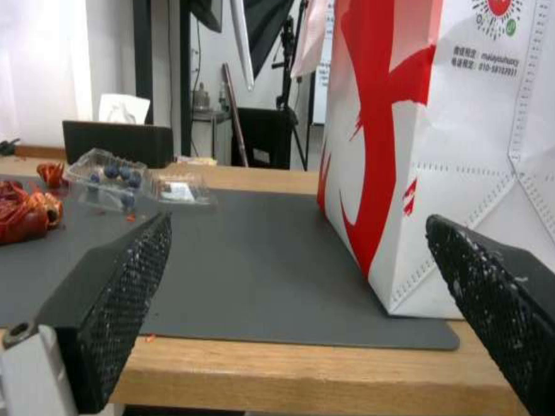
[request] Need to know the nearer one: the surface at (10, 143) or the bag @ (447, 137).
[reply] The bag @ (447, 137).
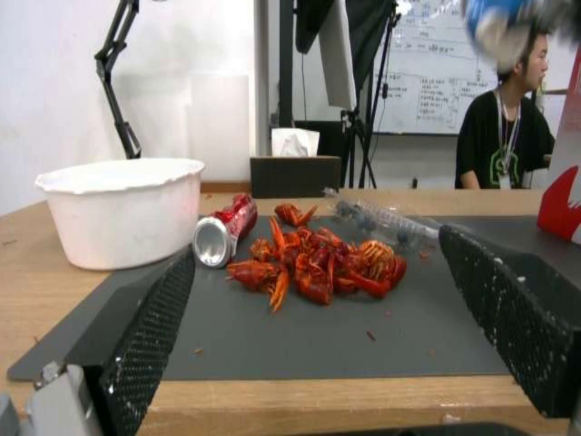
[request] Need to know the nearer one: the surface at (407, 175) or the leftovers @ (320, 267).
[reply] The leftovers @ (320, 267).
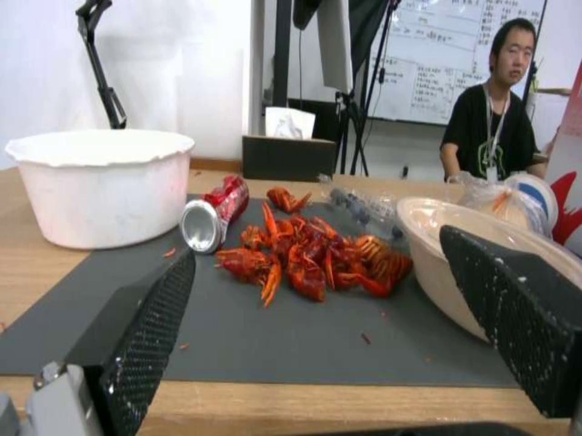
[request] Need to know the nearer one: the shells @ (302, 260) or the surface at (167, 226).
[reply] The shells @ (302, 260).
